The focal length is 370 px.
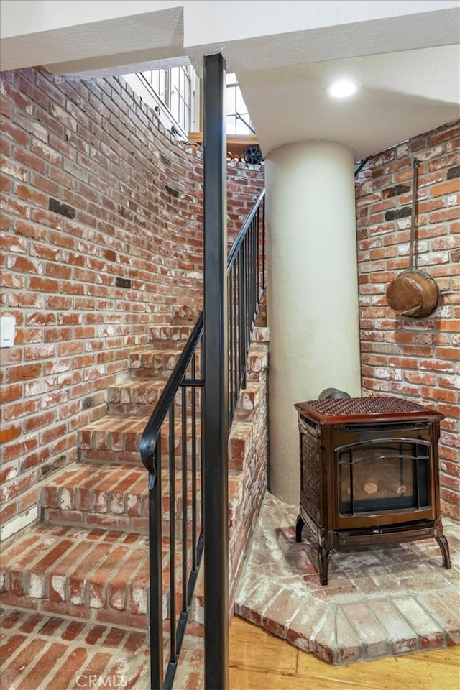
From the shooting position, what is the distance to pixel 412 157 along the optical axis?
235cm

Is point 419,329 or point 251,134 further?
point 251,134

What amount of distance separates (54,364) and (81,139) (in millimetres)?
1246

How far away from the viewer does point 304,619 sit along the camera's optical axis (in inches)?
59.0

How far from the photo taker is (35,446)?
1762 millimetres

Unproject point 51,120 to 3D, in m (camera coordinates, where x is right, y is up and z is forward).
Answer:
(-0.88, 1.11, 1.84)

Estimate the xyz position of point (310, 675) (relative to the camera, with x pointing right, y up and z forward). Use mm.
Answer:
(290, -1187, 1341)

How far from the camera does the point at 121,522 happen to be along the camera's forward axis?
1747 mm

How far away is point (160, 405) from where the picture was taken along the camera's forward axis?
3.65ft

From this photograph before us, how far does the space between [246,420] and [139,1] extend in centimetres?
179

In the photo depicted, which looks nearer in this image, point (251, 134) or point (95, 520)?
point (95, 520)

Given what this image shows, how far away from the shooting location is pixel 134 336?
8.77ft

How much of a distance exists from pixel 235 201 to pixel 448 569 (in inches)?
126

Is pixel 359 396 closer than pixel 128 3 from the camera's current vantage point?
No

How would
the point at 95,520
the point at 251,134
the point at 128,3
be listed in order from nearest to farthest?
the point at 128,3, the point at 95,520, the point at 251,134

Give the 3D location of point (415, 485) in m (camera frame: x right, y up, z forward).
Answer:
(0.88, -0.67, 1.77)

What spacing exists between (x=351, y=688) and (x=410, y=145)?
2767 mm

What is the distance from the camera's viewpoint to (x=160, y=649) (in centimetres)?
104

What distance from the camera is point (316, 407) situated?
1.86 m

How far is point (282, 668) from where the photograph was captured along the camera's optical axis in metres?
1.37

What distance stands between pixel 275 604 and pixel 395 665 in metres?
0.47

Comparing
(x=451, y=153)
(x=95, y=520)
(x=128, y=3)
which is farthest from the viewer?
(x=451, y=153)

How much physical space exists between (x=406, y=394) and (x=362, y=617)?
4.42 ft
